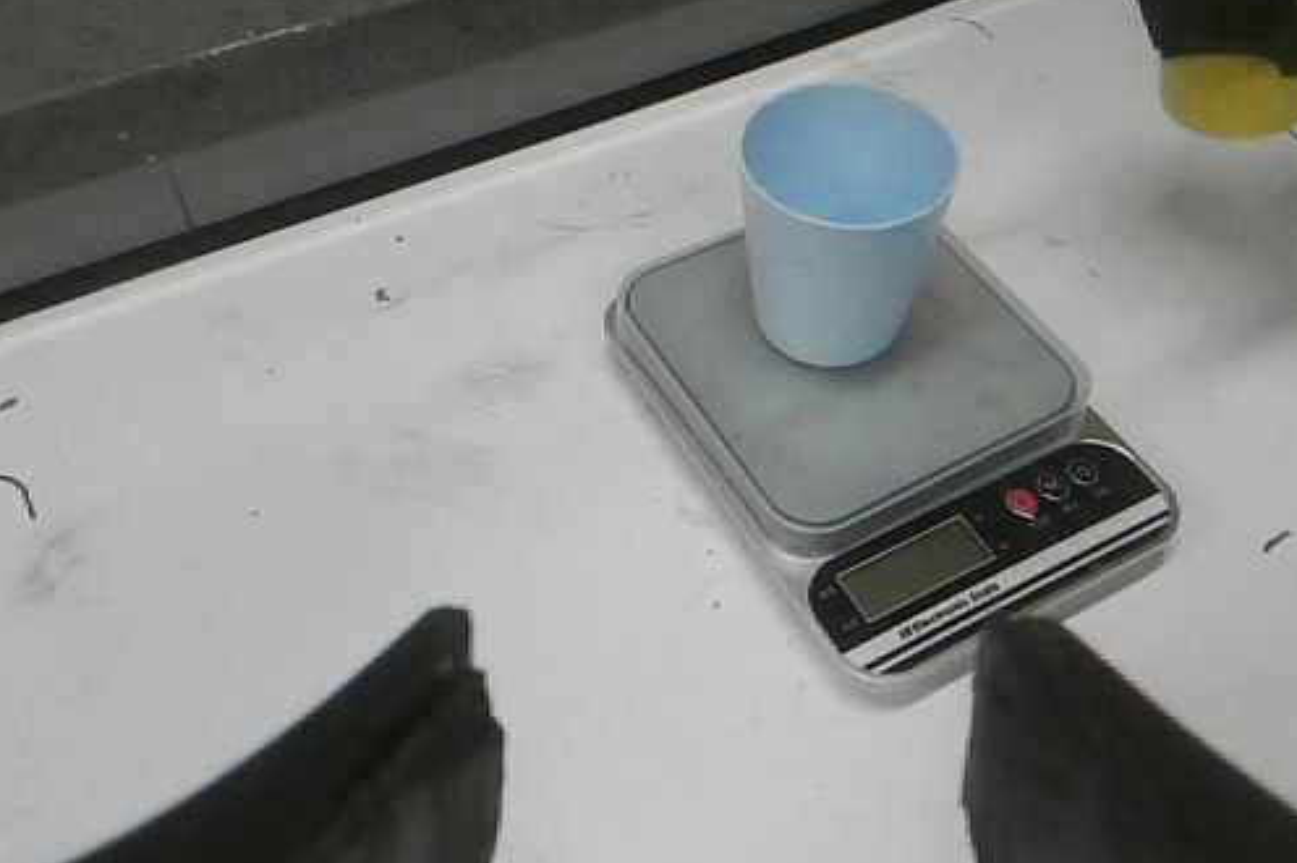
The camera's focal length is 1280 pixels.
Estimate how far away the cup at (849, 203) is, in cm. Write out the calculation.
Physical span ~ 10.0 cm
Endpoints: (849, 84), (849, 364)
Apparent span = 364 - 84 = 280 px
Depth = focal length * physical span / apparent span = 1280 * 10.0 / 280 = 45.7 cm
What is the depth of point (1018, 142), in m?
0.634
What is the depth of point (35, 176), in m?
0.493
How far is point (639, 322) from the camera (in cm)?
49.2
